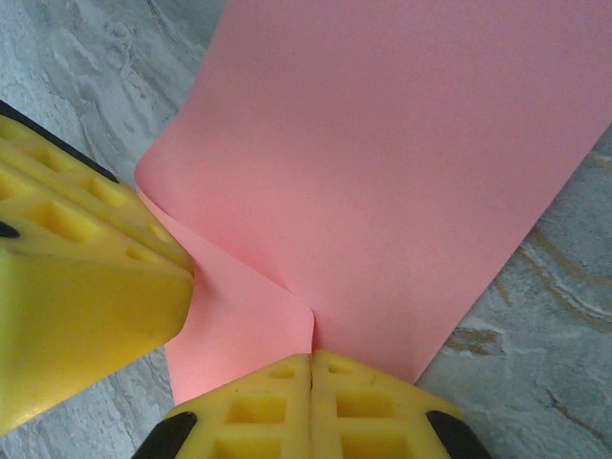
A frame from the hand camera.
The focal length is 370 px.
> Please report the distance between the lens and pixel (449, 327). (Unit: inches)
3.2 in
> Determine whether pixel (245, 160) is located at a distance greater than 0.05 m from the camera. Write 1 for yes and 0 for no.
1
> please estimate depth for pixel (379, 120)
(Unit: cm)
8.7 cm
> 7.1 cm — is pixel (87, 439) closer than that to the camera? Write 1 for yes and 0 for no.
0
